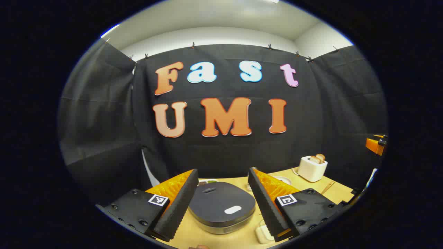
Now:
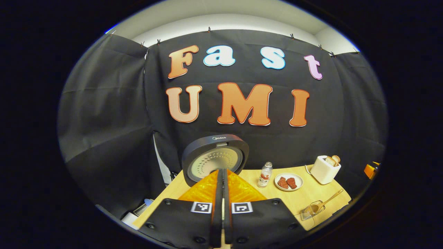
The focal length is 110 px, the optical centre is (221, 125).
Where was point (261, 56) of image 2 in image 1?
[240, 71]
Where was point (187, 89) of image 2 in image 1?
[173, 105]
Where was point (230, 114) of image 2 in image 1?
[213, 127]
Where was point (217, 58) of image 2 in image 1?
[200, 74]
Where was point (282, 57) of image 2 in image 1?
[259, 70]
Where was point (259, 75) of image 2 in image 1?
[238, 89]
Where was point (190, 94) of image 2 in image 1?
[176, 110]
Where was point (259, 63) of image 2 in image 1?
[238, 77]
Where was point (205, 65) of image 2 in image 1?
[188, 82]
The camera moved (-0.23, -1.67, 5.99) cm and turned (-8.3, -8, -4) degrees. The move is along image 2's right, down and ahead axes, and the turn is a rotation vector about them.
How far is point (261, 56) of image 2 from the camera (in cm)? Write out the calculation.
Same point in image 1: (240, 71)
Lens distortion: too large to triangulate
Estimated depth ≈ 60.3 cm
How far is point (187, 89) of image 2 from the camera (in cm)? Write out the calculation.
Same point in image 1: (173, 105)
Lens distortion: too large to triangulate
Estimated depth ≈ 73.4 cm
